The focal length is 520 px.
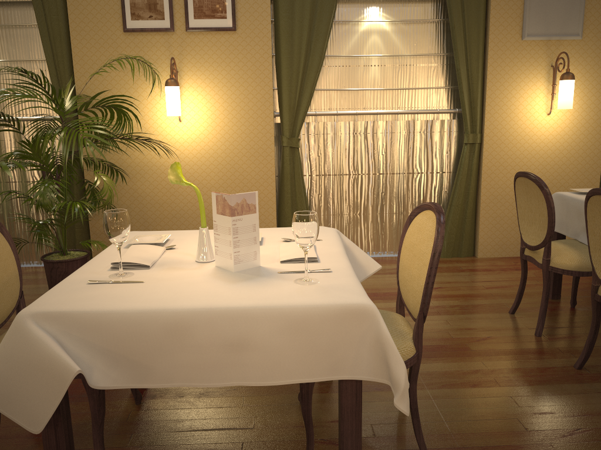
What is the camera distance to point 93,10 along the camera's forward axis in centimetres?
424

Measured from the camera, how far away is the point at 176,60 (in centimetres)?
434

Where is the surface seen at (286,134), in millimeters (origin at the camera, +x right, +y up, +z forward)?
(-125, 788, 4524)

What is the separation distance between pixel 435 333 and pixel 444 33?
2822mm

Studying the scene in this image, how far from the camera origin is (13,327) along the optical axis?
146 centimetres

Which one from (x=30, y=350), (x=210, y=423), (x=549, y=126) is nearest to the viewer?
(x=30, y=350)

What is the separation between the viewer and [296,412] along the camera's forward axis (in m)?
2.31

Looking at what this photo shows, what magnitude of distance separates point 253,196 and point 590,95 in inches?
156

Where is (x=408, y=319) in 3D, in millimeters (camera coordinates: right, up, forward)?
(699, -608, 3359)

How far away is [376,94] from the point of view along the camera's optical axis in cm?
469

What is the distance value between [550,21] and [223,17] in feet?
8.99

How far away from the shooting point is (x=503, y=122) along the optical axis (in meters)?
4.55

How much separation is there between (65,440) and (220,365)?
0.56 m

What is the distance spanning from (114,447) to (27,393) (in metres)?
0.77

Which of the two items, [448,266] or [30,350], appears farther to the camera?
[448,266]

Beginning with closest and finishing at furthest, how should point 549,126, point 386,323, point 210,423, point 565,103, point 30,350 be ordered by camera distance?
point 30,350 → point 386,323 → point 210,423 → point 565,103 → point 549,126

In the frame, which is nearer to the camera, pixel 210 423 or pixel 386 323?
pixel 386 323

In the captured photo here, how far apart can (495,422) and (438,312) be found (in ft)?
4.25

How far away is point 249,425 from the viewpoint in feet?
7.28

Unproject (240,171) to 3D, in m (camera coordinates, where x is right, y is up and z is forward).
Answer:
(-0.53, 0.46, 4.55)

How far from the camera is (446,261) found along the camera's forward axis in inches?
184

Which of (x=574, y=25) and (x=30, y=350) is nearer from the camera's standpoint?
(x=30, y=350)

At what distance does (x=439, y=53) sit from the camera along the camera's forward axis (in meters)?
4.64
